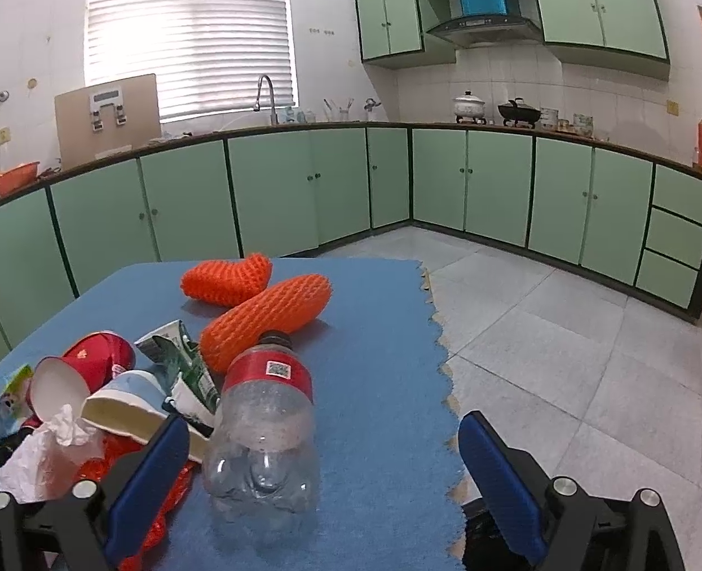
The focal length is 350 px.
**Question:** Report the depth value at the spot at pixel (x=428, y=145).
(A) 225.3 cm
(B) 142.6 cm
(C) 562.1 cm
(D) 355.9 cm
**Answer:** A

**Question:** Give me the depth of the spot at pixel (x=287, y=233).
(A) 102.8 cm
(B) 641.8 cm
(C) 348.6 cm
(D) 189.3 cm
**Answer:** D

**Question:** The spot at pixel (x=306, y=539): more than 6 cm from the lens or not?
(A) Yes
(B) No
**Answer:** A

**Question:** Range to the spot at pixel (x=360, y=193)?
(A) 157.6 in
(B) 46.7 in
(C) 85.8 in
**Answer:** C

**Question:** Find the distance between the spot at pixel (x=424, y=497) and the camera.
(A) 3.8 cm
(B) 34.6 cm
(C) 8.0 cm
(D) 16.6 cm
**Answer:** D

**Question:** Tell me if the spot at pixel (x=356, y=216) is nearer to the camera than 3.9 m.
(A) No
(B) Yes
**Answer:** B

